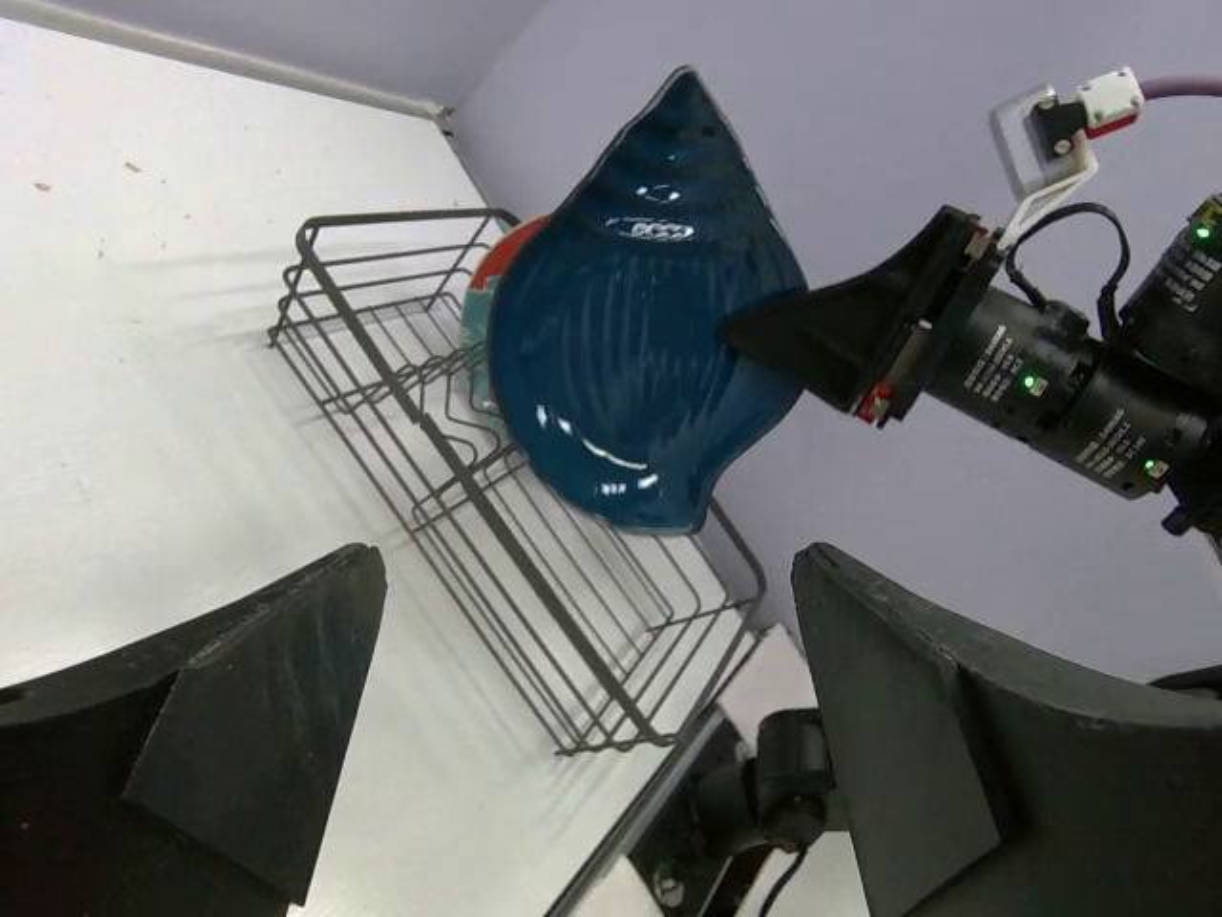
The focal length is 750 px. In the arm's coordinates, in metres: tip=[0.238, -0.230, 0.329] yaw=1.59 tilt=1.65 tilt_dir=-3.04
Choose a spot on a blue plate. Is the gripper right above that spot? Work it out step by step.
Blue plate: at (625, 402)
Going straight down, the gripper lands at: (50, 895)
Offset right in the image ≈ 0.092 m
Offset up in the image ≈ 0.190 m
Image right, in the arm's axes = (cos(yaw), sin(yaw)) = (cos(1.59), sin(1.59)) = (-0.019, 1.000)
Image up, in the arm's axes = (-sin(yaw), cos(yaw)) = (-1.000, -0.019)
Move = offset right × image right + offset up × image up = 0.092 × (-0.019, 1.000) + 0.190 × (-1.000, -0.019) = (-0.192, 0.088) m
Target = tip + move = (0.238, -0.230) + (-0.192, 0.088) = (0.046, -0.142) m
Distance to move = √((-0.192)² + 0.088²) = 0.211 m
Lined up (within 0.02 m)? 0.211 ≥ 0.02, so no
